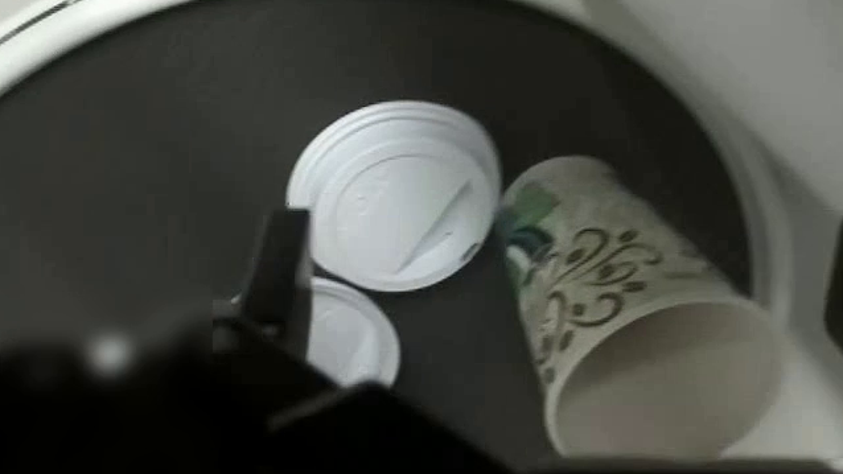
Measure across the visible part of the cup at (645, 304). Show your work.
Real size: about 7.4 cm
Edges: (526, 333), (729, 285)
Size in the image = sqrt((729 - 526)^2 + (333 - 285)^2) = 209 px
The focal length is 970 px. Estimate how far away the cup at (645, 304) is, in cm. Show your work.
Distance from the camera = focal length * real size / size in the image = 970 * 7.4 / 209 = 34.3 cm
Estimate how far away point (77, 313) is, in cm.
41.2
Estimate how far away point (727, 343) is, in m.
0.339
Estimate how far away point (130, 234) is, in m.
0.398
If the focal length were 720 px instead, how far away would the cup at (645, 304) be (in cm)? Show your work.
Distance from the camera = focal length * real size / size in the image = 720 * 7.4 / 209 = 25.5 cm
